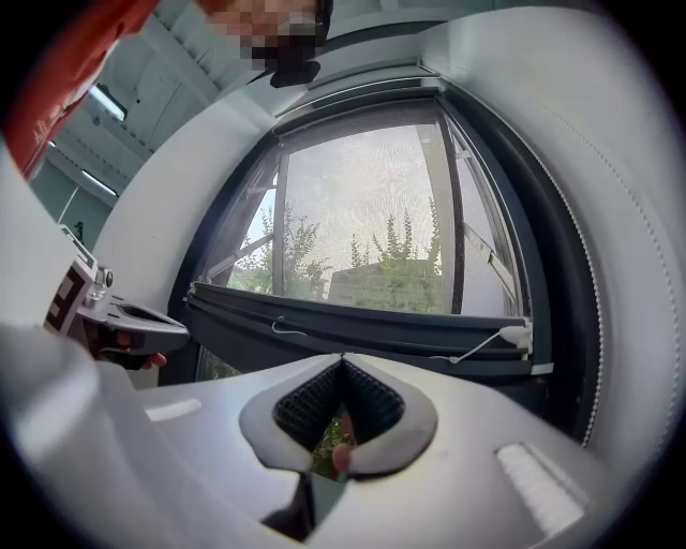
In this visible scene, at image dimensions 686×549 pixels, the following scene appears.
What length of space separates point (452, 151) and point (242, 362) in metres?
0.729

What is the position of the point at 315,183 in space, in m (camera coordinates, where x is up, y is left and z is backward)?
(0.373, 0.108, -0.608)

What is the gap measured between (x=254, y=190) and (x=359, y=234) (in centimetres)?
43.0

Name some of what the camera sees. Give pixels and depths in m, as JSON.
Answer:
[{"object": "bar", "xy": [364, 327], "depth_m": 0.169}]

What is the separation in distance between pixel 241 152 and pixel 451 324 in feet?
2.555

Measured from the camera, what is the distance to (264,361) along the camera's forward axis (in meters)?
0.203

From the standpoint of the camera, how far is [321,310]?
0.632 ft

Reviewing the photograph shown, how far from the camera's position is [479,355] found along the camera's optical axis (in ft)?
0.397

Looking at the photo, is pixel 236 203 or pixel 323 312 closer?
pixel 323 312

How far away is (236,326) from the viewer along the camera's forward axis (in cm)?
23.9

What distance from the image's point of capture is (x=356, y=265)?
55.2 centimetres

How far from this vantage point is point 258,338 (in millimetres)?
216

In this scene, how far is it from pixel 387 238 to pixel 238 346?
0.484 m

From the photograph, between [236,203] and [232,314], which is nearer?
[232,314]

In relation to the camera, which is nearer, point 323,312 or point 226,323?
point 323,312

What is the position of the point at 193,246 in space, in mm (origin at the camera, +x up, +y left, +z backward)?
(85, 429, -370)

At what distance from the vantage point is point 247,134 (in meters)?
0.467

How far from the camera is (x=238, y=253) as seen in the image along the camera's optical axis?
50.7 cm
